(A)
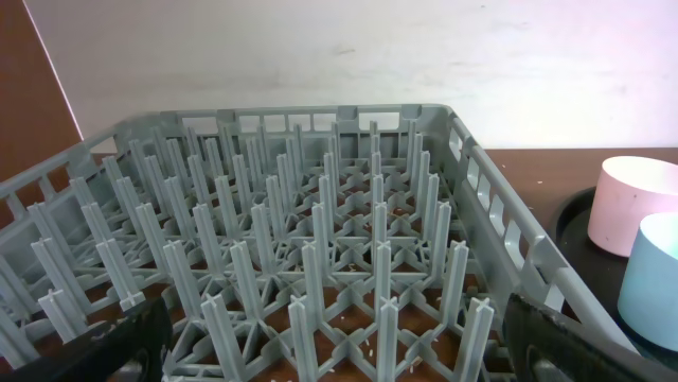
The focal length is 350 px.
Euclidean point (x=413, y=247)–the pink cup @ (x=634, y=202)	21 centimeters
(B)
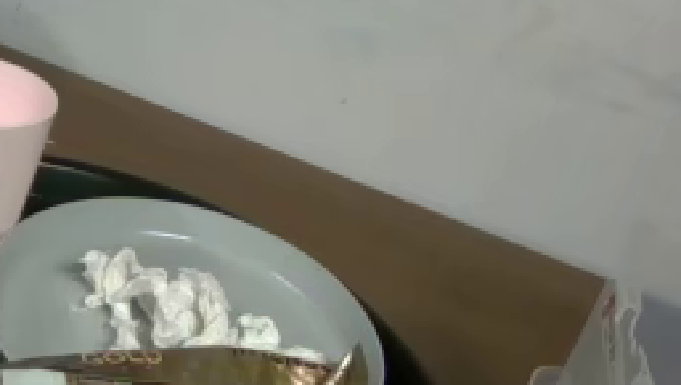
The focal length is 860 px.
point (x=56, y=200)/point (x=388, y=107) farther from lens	Point (x=388, y=107)
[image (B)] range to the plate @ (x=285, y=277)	45 centimeters
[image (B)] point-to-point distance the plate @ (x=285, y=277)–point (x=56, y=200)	14 centimeters
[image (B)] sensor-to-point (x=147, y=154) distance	57 centimeters
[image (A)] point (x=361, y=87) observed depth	58 centimeters
